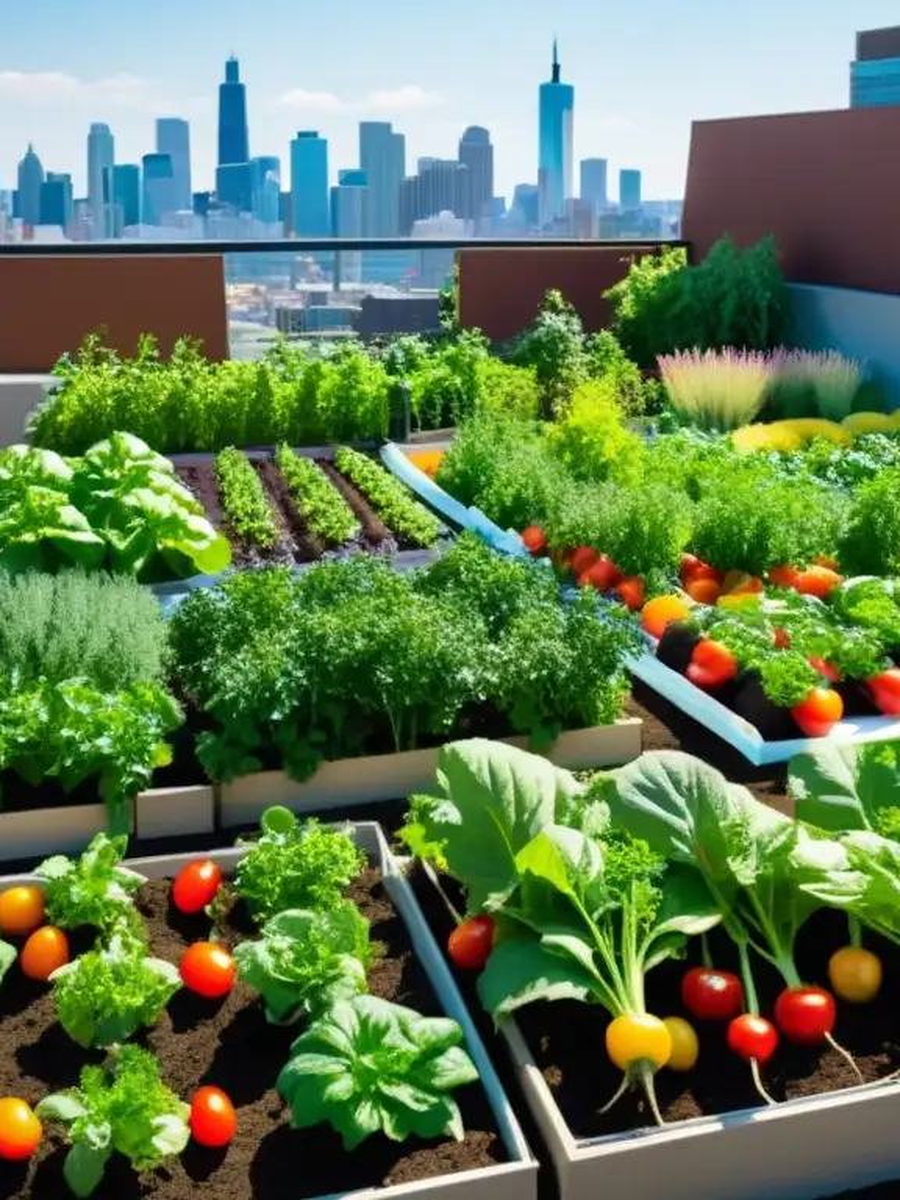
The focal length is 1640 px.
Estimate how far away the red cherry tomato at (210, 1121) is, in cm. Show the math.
Endpoints: (212, 1085), (212, 1149)
Real size: about 10.7 cm
Size in the image = 1149 - 1085 = 64 px
Depth = focal length * real size / size in the image = 1640 * 10.7 / 64 = 274.2 cm
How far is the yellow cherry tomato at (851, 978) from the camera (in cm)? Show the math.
Endpoints: (855, 945), (855, 1004)
Real size: about 11.2 cm
Size in the image = 1004 - 945 = 59 px
Depth = focal length * real size / size in the image = 1640 * 11.2 / 59 = 311.3 cm
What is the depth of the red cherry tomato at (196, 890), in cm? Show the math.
Endpoints: (196, 859), (196, 914)
Real size: about 11.8 cm
Size in the image = 914 - 859 = 55 px
Depth = focal length * real size / size in the image = 1640 * 11.8 / 55 = 351.9 cm
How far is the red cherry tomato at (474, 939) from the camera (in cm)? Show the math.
Endpoints: (473, 916), (473, 972)
Real size: about 11.3 cm
Size in the image = 972 - 916 = 56 px
Depth = focal length * real size / size in the image = 1640 * 11.3 / 56 = 330.9 cm
